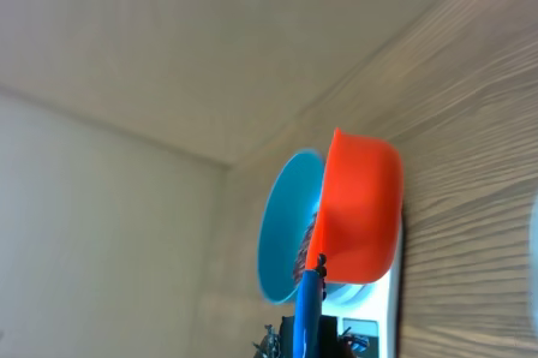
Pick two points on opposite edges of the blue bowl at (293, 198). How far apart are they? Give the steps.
Actual size ≈ 17.0 cm
Edges: (267, 298), (306, 150)
Apparent size = sqrt((306 - 267)^2 + (298 - 150)^2) = 153 px
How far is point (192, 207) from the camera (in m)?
1.143
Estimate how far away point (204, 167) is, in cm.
116.6
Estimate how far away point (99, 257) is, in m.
1.018
